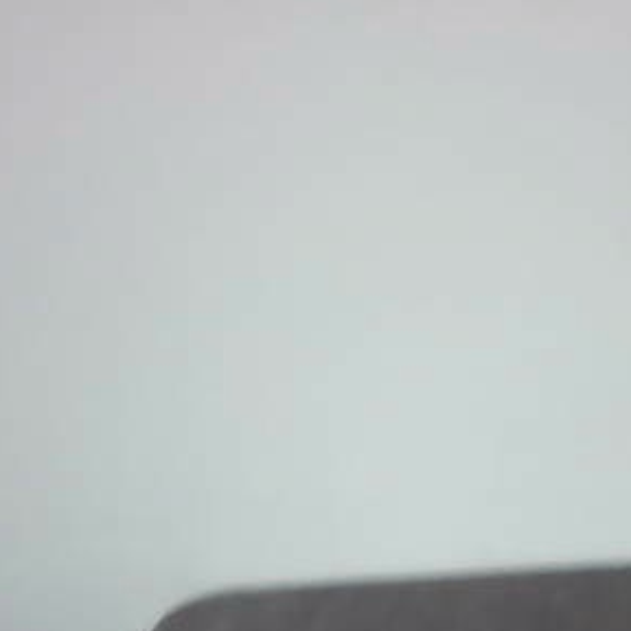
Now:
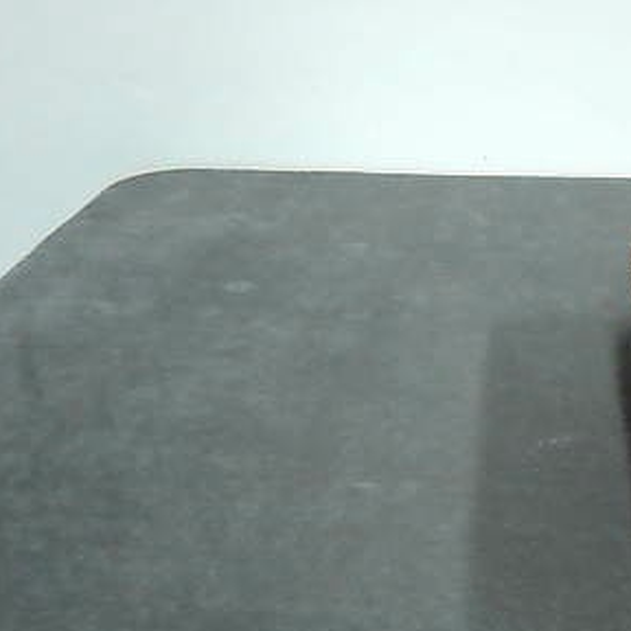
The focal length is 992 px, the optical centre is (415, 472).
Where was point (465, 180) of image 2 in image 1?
[472, 580]
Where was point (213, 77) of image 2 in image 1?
[247, 518]
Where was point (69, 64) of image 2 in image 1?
[124, 519]
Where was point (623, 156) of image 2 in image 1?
[608, 547]
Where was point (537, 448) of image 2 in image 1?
out of view
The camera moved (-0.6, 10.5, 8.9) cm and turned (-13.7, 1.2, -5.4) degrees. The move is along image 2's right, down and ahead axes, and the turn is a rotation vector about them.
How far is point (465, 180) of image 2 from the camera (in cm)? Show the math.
Same point in image 1: (472, 580)
Lens distortion: small
Without the rotation = (472, 580) rotated by (13.7, -1.2, 5.4) degrees = (452, 346)
Disparity in y = 346 - 180 = 166 px
Pixels from centre = 346 - 472 = -126 px
Depth = (focal length * move down - pixels from centre * move ahead) / disparity = (992 * 10.5 - (-126) * 8.9) / 166 = (10416 - (-1121.4)) / 166 = 11537.4 / 166 = 69.5 cm
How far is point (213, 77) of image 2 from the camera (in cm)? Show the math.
Same point in image 1: (247, 518)
Lens distortion: small
Without the rotation = (247, 518) rotated by (13.7, -1.2, 5.4) degrees = (230, 261)
Disparity in y = 261 - 77 = 184 px
Pixels from centre = 261 - 472 = -211 px
Depth = (focal length * move down - pixels from centre * move ahead) / disparity = (992 * 10.5 - (-211) * 8.9) / 184 = (10416 - (-1877.9)) / 184 = 12293.9 / 184 = 66.8 cm
